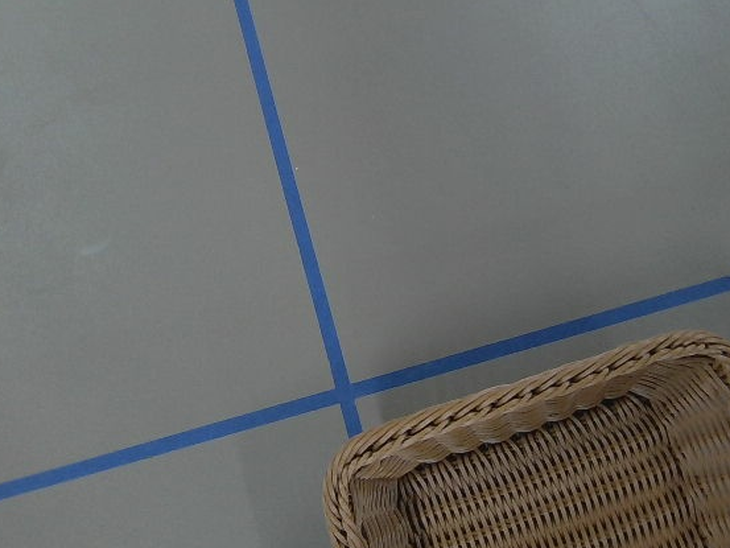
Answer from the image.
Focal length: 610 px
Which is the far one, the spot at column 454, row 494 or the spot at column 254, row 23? the spot at column 254, row 23
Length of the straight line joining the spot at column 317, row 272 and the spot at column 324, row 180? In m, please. 0.066 metres
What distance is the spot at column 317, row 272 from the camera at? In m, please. 0.421 metres
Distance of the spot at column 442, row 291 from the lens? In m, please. 0.413 metres
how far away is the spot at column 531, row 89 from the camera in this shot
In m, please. 0.433 metres
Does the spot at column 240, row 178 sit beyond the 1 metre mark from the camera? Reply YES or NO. NO
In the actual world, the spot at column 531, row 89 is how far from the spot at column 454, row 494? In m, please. 0.281 metres
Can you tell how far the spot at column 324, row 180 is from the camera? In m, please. 0.431 metres
